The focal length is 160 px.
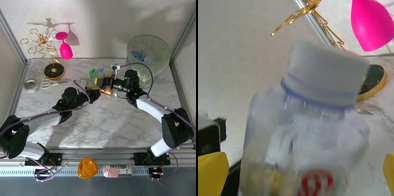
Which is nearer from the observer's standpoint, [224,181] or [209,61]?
[224,181]

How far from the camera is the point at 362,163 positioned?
0.340 metres

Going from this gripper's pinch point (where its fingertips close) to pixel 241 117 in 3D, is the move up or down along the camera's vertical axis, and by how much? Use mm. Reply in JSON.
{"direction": "down", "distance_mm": 43}

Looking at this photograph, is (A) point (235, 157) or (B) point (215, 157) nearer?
(B) point (215, 157)

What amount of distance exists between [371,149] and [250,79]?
1.656 feet

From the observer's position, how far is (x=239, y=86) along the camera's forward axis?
25.39 inches

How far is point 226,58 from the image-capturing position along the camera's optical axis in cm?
60.6

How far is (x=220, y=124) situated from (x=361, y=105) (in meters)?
0.410

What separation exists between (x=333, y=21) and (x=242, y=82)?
0.437 metres

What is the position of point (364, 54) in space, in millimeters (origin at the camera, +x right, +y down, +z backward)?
(285, -179, -653)

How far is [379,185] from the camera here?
0.288 m

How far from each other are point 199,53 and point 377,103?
596 mm

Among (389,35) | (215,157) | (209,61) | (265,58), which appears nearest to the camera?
(215,157)

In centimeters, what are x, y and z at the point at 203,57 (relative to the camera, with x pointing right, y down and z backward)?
(-32.1, -14.0, -57.6)

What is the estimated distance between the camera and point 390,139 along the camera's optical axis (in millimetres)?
334

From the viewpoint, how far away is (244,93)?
2.168ft

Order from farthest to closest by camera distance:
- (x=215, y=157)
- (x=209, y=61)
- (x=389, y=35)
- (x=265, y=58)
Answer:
(x=265, y=58) > (x=209, y=61) > (x=389, y=35) > (x=215, y=157)

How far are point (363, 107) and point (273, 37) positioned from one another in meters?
0.448

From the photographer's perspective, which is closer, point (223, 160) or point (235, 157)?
point (223, 160)

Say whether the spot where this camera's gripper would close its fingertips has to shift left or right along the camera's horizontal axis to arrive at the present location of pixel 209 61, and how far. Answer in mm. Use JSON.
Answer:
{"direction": "left", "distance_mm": 311}

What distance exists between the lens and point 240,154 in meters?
0.706

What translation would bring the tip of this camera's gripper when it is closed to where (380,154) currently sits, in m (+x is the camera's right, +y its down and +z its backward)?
(0.173, 0.082, -0.233)

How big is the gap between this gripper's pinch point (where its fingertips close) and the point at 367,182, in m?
0.284

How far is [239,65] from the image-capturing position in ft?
2.068

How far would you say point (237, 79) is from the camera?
0.637 m

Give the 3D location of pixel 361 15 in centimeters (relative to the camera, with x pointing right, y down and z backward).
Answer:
(13.4, -16.9, -32.1)

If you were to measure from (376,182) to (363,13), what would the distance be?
0.332 m
